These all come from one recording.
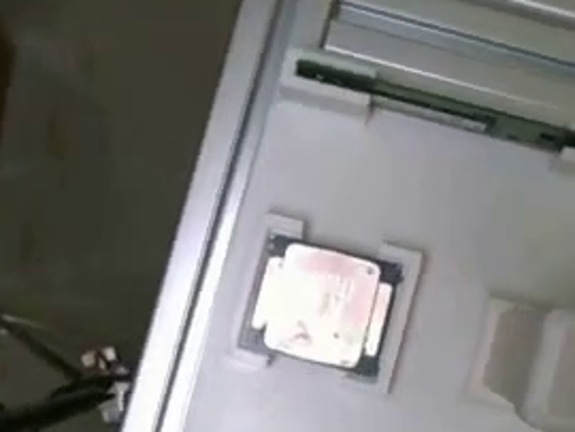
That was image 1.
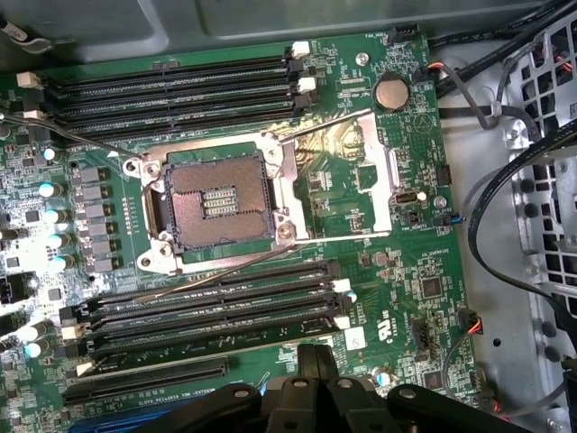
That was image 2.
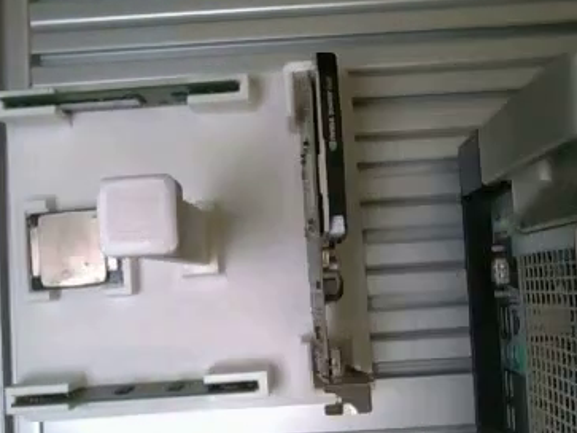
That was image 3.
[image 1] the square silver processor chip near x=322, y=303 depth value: 315 mm
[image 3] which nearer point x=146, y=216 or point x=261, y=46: point x=146, y=216
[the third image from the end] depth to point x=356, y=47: 349 mm
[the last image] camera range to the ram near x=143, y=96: 359 mm
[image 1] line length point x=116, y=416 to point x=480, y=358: 566 mm
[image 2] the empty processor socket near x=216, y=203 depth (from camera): 211 mm
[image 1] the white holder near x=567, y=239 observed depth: 322 mm
